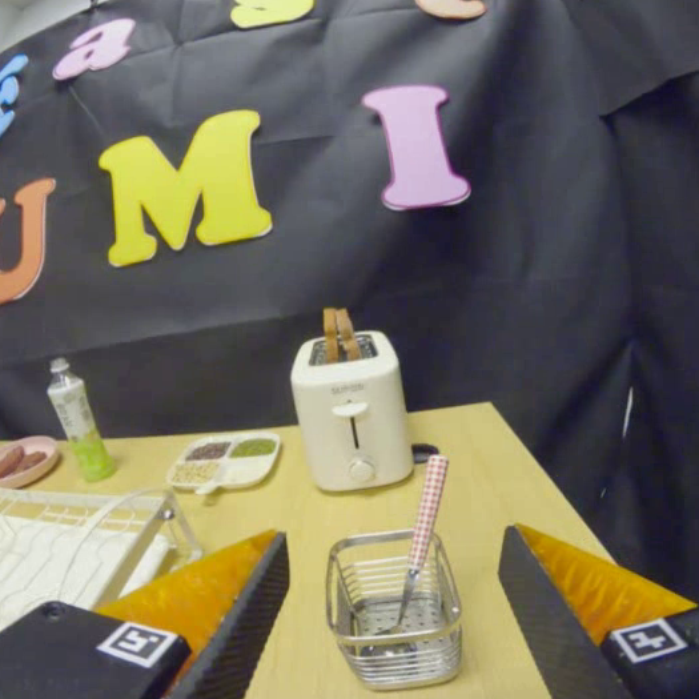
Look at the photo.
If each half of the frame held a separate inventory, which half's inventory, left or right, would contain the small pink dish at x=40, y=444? left
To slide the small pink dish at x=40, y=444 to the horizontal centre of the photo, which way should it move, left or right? right
